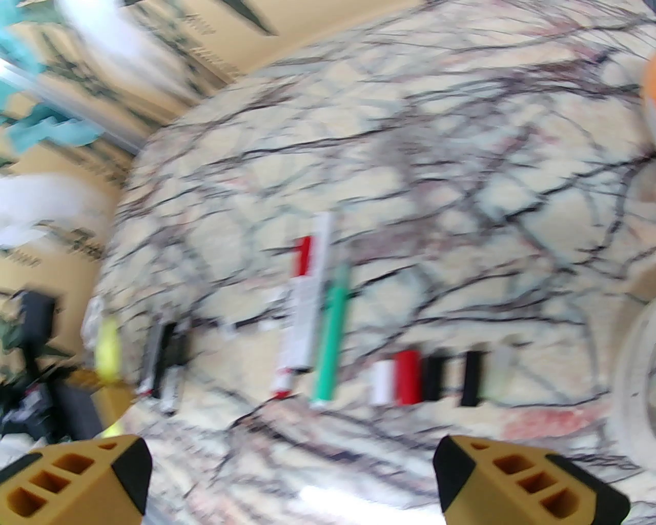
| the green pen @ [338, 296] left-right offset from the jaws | right: 3.2 centimeters |
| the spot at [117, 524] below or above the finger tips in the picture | below |
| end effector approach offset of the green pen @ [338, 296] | 17.7 centimeters |
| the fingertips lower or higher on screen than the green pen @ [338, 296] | lower |
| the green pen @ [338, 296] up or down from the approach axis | down |
